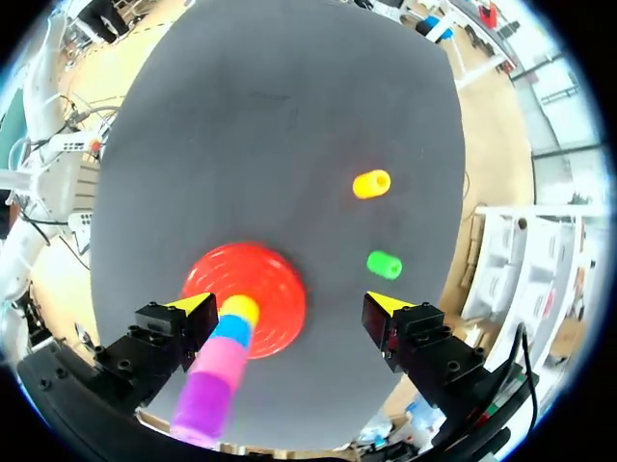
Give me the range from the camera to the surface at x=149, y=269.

That's 0.254 meters.

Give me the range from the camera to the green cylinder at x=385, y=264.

That's 0.233 meters.

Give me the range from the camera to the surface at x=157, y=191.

That's 0.248 meters.

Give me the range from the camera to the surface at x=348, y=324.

That's 0.277 meters.

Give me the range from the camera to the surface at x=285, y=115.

That's 0.254 meters.

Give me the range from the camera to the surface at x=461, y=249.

That's 1.104 meters.

